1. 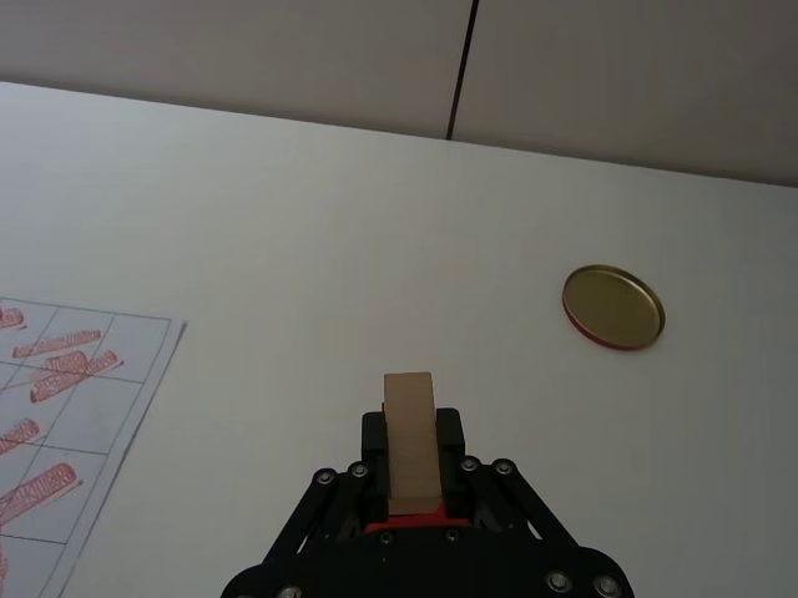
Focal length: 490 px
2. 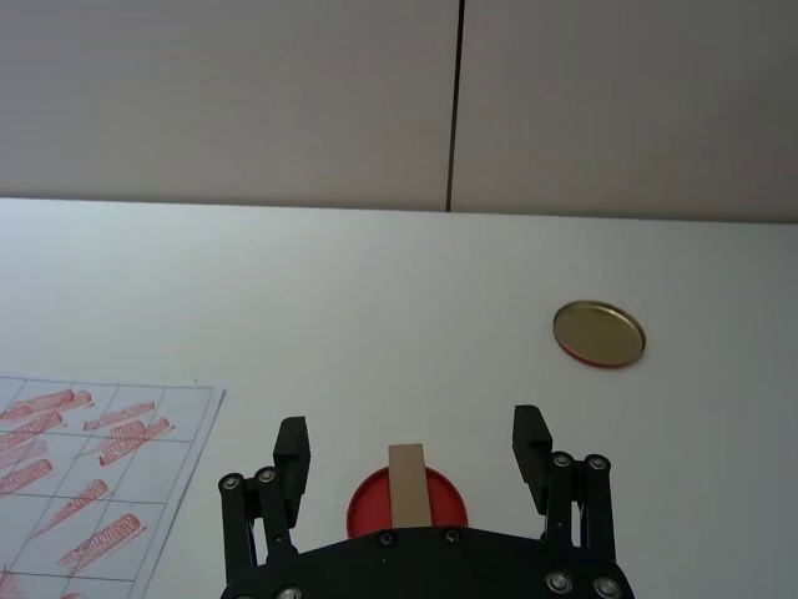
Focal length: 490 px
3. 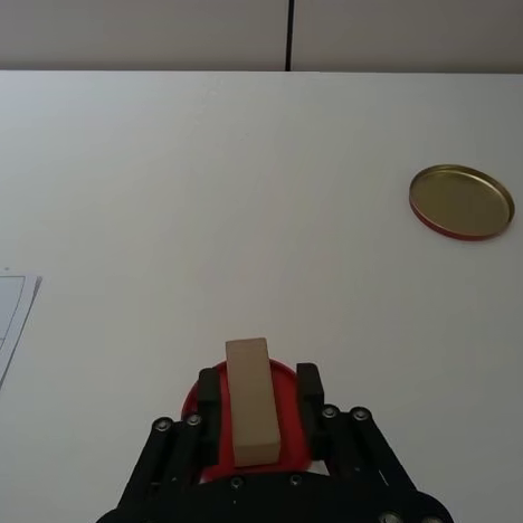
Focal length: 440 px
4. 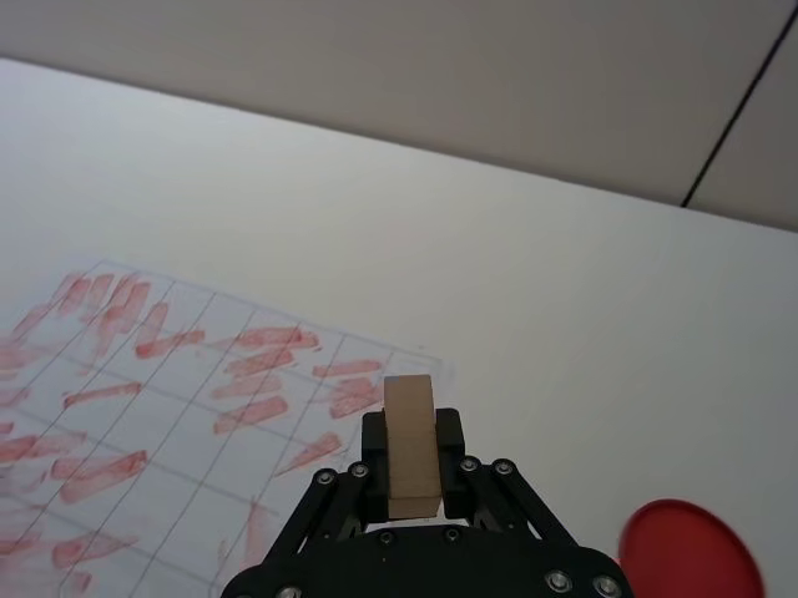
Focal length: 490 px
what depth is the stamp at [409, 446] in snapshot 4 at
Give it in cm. about 15.8 cm
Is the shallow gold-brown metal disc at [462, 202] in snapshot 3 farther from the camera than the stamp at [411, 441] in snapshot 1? yep
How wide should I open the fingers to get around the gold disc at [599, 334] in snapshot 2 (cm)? about 6.3 cm
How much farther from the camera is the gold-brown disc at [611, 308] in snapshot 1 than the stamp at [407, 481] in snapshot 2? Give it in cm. 6.1 cm
